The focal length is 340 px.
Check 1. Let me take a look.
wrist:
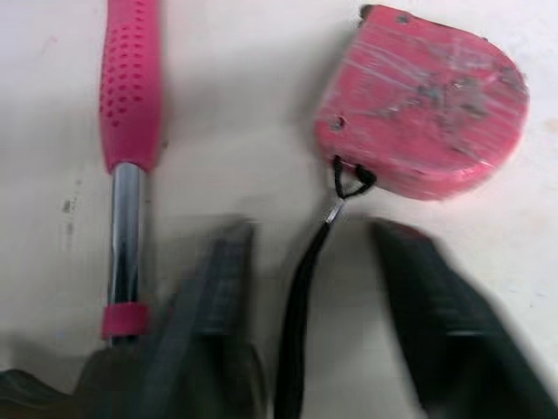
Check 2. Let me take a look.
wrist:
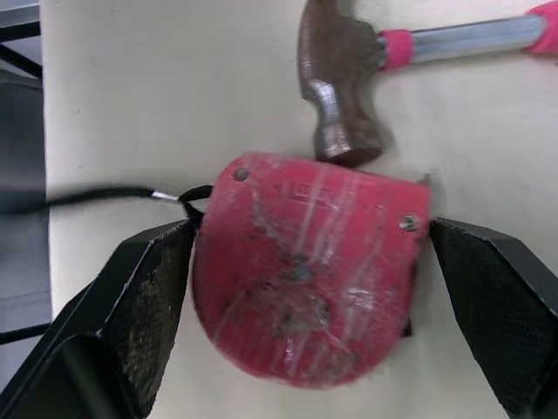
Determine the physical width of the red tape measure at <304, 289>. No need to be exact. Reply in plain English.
From the image, the width of the red tape measure at <304, 289> is estimated at 57 millimeters.
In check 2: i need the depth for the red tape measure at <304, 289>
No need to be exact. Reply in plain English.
The red tape measure at <304, 289> has a depth from the camera of 85 millimeters.
